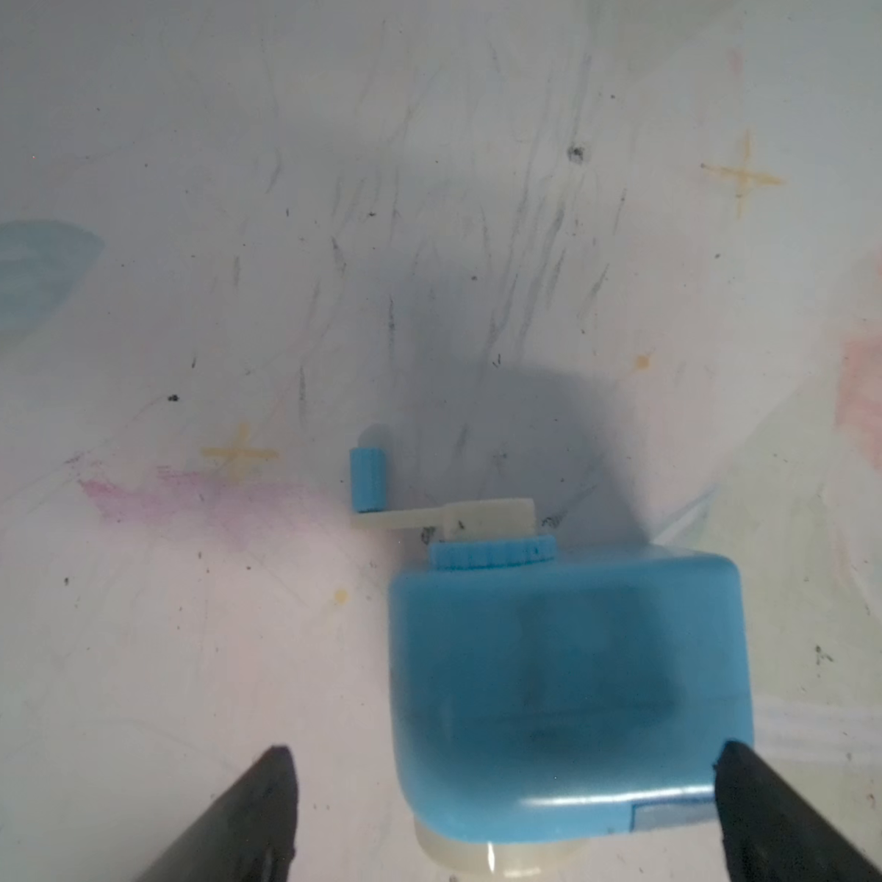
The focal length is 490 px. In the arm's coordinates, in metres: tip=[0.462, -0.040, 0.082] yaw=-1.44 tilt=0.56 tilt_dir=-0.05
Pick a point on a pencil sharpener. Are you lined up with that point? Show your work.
Pencil sharpener: at (567, 657)
Where the gripper would land: (498, 721)
Offset right in the picture ≈ 0.016 m
Offset up in the picture ≈ 0.012 m
Picture right, in the arm's axes = (cos(yaw), sin(yaw)) = (cos(-1.44), sin(-1.44)) = (0.130, -0.991)
Picture up, in the arm's axes = (-sin(yaw), cos(yaw)) = (0.991, 0.130)
Move = offset right · picture right + offset up · picture up = 0.016 · (0.130, -0.991) + 0.012 · (0.991, 0.130) = (0.014, -0.014) m
Goal = tip + move = (0.462, -0.040) + (0.014, -0.014) = (0.476, -0.054) m
Distance to move = √(0.014² + (-0.014)²) = 0.01980 m
Lined up (within 0.02 m)? 0.01980 < 0.02, so yes
